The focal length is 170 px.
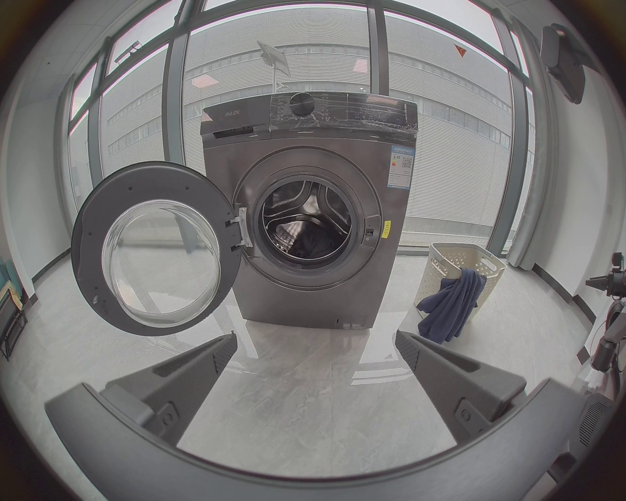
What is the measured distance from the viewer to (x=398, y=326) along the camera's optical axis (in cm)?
71.1

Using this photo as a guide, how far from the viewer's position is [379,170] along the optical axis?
0.398 meters

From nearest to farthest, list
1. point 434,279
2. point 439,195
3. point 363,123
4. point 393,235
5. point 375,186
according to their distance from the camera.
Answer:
1. point 363,123
2. point 375,186
3. point 393,235
4. point 434,279
5. point 439,195

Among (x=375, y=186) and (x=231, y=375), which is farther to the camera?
(x=231, y=375)

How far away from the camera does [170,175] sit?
0.937 feet

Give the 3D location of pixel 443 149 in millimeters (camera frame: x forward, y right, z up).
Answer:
(972, 998, 775)

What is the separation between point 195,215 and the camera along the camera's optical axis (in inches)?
14.04

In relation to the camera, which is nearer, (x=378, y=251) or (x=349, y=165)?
(x=349, y=165)

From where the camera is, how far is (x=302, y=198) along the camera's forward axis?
0.718m

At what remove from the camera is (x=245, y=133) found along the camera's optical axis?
1.226 ft

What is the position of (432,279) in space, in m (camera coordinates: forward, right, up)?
(0.668, 0.543, -0.131)

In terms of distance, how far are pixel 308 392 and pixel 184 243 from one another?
0.594 metres

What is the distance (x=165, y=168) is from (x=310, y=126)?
0.347m

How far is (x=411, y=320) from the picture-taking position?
0.736 meters

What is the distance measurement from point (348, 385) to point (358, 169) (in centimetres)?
69.2

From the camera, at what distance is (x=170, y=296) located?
35.8 cm

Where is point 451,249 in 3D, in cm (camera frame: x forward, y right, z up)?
(72.4, 71.8, 0.4)

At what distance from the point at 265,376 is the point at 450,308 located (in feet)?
2.451

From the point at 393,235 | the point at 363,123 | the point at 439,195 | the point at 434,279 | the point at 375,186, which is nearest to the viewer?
the point at 363,123

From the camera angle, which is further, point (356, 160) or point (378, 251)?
point (378, 251)

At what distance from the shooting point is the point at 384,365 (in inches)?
21.70

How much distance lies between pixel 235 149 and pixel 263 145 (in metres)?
0.082

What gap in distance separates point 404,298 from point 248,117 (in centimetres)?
106.1
